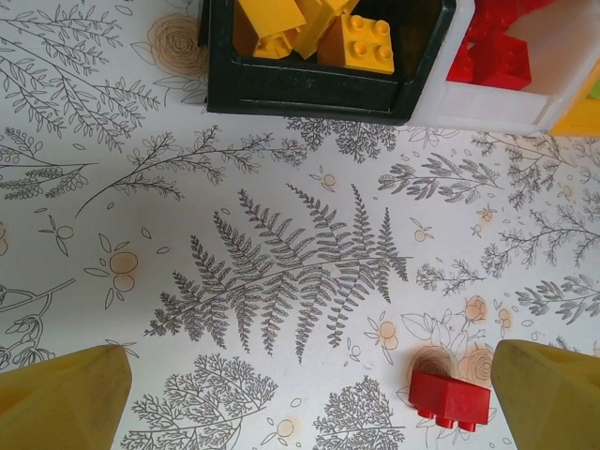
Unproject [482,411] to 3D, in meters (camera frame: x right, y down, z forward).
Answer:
(0.101, 0.104, 0.203)

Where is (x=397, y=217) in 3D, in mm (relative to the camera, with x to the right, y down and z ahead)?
(63, -6, 243)

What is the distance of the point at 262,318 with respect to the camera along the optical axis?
0.20 metres

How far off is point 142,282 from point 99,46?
0.13 meters

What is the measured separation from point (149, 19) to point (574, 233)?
1.148ft

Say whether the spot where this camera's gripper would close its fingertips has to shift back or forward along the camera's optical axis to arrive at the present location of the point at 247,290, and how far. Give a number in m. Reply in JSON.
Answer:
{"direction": "forward", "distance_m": 0.108}

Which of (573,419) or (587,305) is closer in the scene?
(573,419)

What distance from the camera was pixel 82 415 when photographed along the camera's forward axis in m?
0.08

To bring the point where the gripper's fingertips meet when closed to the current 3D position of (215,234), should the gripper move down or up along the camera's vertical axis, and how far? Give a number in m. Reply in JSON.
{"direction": "up", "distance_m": 0.029}

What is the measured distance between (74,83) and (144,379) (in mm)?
155

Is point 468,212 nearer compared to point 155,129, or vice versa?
point 155,129

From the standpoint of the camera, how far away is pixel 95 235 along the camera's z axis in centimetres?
18.0

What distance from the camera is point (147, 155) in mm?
195

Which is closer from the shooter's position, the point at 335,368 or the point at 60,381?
the point at 60,381

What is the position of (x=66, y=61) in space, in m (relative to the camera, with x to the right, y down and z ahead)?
(-0.124, -0.086, 0.189)

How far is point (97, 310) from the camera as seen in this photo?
0.573ft

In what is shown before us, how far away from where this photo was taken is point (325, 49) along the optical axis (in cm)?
22.1

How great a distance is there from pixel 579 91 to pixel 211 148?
246mm

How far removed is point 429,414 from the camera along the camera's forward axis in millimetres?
211

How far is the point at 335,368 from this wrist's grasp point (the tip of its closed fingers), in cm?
12.8

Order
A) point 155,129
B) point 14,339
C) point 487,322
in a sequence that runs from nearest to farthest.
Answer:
point 14,339 → point 155,129 → point 487,322

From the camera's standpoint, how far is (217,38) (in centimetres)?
16.0

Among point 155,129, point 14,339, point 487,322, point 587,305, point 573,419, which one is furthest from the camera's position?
point 587,305

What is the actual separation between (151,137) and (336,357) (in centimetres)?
16.1

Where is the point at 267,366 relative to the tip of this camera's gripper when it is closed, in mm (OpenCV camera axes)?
(-21, 42, 104)

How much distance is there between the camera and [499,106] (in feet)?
0.78

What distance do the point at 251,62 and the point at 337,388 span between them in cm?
18.1
